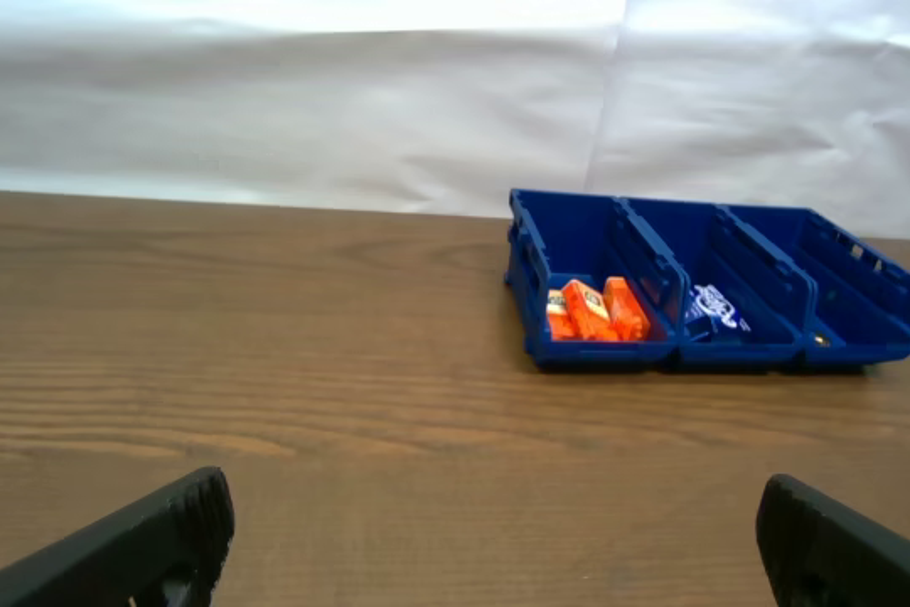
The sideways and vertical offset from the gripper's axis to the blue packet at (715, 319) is 16.9 centimeters to the right and 12.2 centimeters down.
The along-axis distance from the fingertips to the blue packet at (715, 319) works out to 30.5 centimeters.
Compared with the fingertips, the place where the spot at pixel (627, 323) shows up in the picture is higher.
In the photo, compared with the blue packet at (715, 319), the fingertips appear lower.
